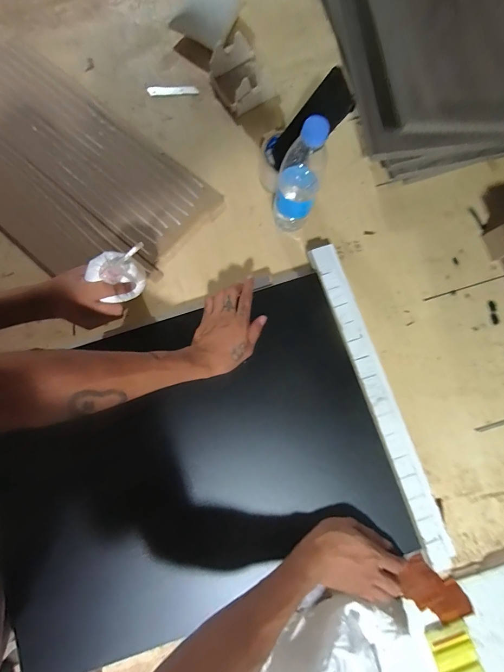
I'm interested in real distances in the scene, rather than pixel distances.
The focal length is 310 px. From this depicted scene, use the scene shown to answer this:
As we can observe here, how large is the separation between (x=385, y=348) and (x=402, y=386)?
70 millimetres

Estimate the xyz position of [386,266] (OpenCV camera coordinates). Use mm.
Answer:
(246, -128, 568)

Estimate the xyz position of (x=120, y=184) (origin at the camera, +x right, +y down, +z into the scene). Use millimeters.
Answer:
(-251, -288, 588)

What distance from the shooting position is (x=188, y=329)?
1.686 feet

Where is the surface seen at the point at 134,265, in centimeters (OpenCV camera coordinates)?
(-16.5, -9.9, 43.4)

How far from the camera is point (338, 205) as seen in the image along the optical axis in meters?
0.588

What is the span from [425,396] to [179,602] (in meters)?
0.491

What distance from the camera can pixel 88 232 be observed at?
0.592m

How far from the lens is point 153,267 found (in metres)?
0.565

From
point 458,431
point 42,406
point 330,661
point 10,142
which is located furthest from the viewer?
point 10,142

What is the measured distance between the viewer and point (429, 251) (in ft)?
1.876

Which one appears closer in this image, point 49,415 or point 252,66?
point 49,415

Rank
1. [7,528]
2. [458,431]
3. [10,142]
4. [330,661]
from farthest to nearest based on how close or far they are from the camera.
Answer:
1. [10,142]
2. [458,431]
3. [7,528]
4. [330,661]

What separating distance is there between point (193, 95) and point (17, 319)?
557mm

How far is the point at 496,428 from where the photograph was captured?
1.690 ft

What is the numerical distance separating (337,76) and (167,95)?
37.1 centimetres

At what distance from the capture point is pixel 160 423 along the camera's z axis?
0.515m

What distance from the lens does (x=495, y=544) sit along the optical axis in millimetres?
485

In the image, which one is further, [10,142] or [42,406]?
[10,142]

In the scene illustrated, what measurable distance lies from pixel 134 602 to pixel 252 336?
414 mm

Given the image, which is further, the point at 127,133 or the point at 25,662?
the point at 127,133

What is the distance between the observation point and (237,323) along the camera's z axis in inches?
17.89

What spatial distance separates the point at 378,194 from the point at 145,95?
0.518 metres
